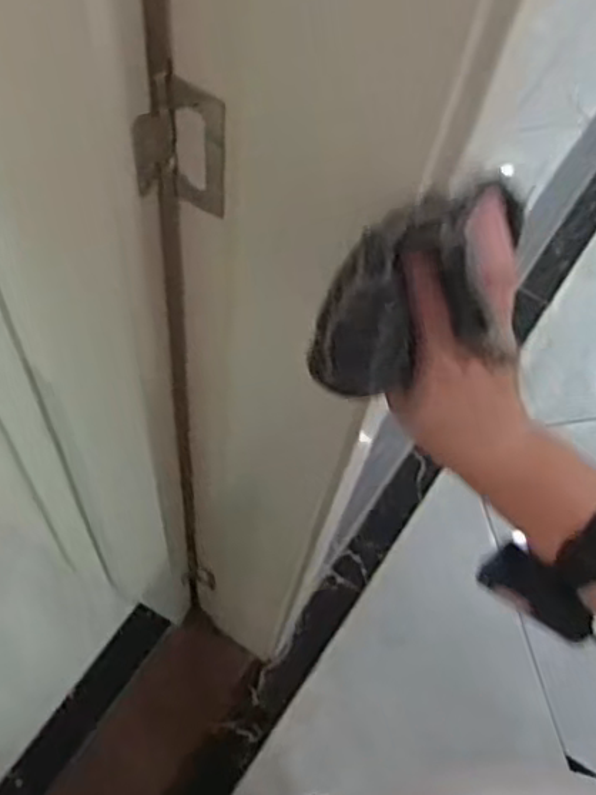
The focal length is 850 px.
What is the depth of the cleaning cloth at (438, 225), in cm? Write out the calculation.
Opposite edges: (499, 177), (321, 386)
True size ~ 14.6 cm
Size in pixels = sqrt((499 - 321)**2 + (386 - 177)**2) = 275 px
Depth = focal length * true size / size in pixels = 850 * 14.6 / 275 = 45.1 cm
